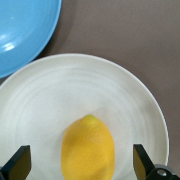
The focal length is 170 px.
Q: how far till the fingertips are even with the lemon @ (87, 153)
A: Something like 2.2 centimetres.
